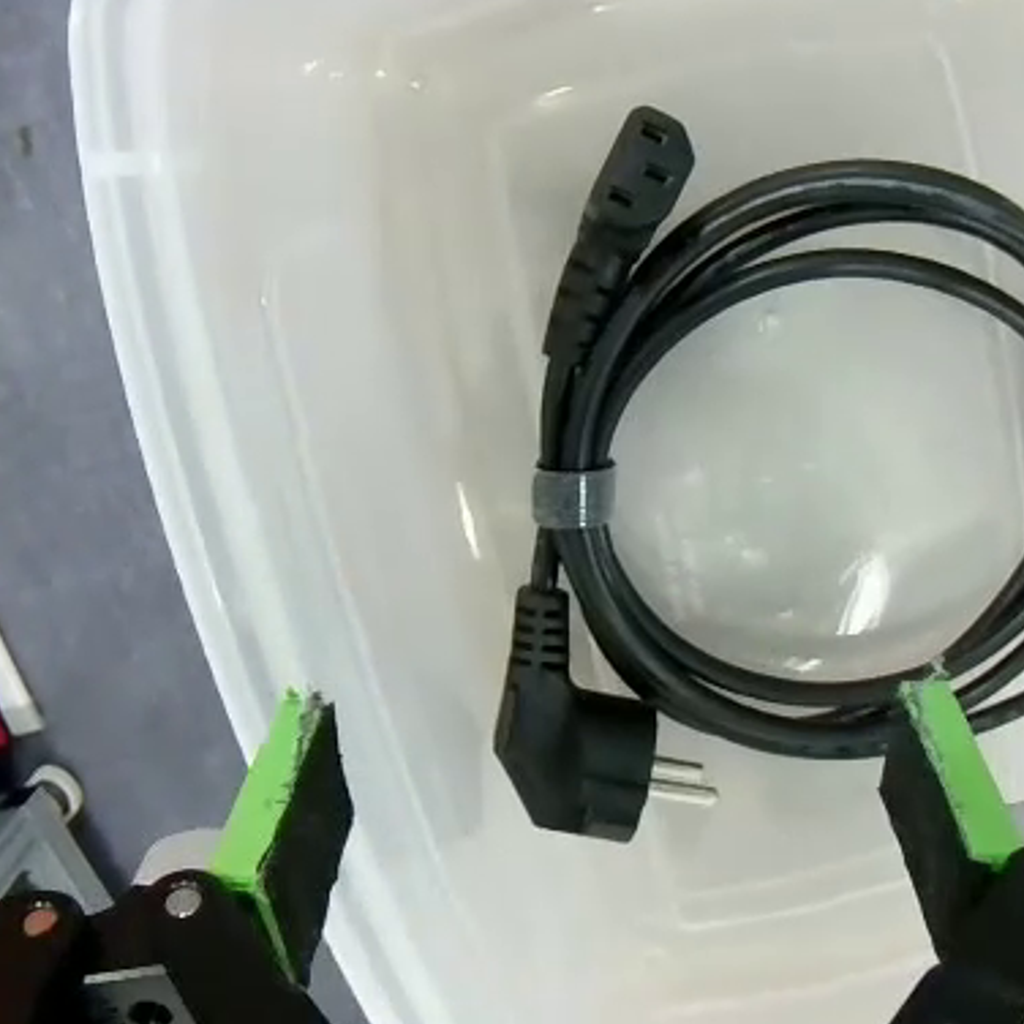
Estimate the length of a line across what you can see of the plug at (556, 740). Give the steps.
Real size ≈ 3.2 cm
Edges: (509, 777), (613, 697)
Apparent size = √((613 − 509)² + (777 − 697)²) = 131 px
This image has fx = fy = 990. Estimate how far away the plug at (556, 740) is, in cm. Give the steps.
Distance from the camera = focal length × real size / apparent size = 990 × 3.2 / 131 = 24.2 cm
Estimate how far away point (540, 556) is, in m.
0.232
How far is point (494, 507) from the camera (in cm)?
25.1
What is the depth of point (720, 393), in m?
0.248
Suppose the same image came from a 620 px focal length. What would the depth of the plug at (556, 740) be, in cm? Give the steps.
Distance from the camera = focal length × real size / apparent size = 620 × 3.2 / 131 = 15.1 cm
